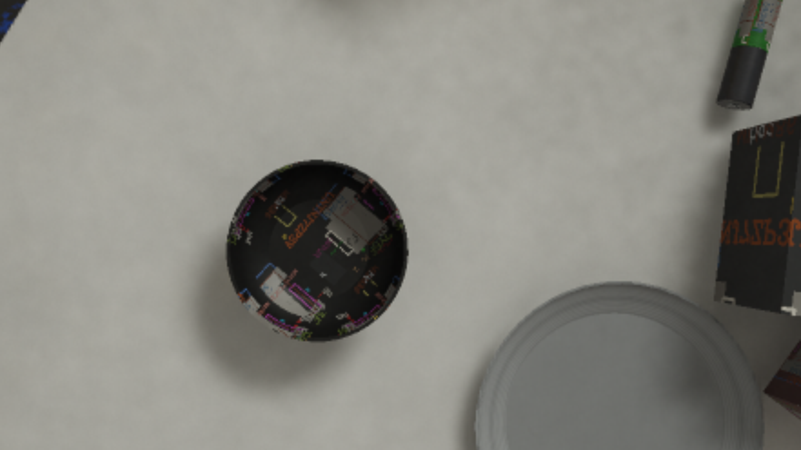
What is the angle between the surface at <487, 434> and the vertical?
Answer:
Approx. 62 deg
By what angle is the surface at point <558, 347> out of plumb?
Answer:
Approx. 90 deg
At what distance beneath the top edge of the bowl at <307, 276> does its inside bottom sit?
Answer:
Approx. 2.7 cm
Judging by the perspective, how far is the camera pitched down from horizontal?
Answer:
Approx. 85 deg
